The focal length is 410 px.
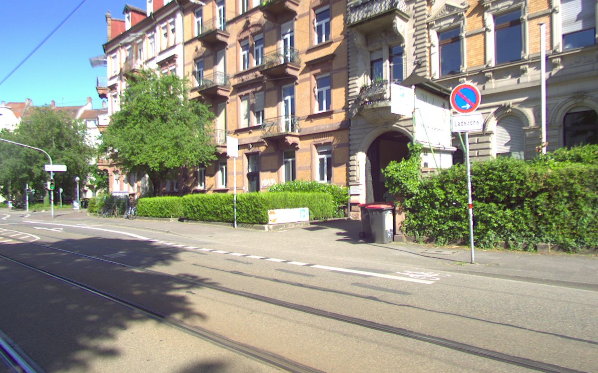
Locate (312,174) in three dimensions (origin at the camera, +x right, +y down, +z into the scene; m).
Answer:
(0.73, -0.65, 21.72)

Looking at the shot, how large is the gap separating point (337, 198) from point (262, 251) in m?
8.92

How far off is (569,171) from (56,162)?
5590cm

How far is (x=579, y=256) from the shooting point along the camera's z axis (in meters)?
8.77

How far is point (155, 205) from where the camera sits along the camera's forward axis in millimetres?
22734

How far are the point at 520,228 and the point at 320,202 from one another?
31.2 feet

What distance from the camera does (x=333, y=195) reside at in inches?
789

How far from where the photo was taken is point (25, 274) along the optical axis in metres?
8.51

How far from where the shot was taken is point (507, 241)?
981 centimetres

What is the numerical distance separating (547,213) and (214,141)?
71.9ft

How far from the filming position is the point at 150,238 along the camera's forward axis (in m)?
16.2

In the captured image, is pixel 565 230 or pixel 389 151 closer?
pixel 565 230

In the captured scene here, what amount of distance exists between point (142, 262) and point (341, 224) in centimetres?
1075

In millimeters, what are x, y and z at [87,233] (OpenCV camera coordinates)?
(-10311, 2225, 19408)

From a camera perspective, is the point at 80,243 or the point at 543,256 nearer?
the point at 543,256

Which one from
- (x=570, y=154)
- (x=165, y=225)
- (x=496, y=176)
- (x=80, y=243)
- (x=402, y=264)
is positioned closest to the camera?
(x=402, y=264)

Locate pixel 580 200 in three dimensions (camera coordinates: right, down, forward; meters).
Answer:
(6.02, 0.30, 8.86)

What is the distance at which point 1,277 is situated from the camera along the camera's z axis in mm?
8161

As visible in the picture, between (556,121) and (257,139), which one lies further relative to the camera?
(257,139)

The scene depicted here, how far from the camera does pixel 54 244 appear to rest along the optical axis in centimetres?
1459

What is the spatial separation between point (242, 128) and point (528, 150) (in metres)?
16.5

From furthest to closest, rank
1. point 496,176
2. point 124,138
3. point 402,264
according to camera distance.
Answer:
point 124,138, point 496,176, point 402,264

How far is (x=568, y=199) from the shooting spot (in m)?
8.99
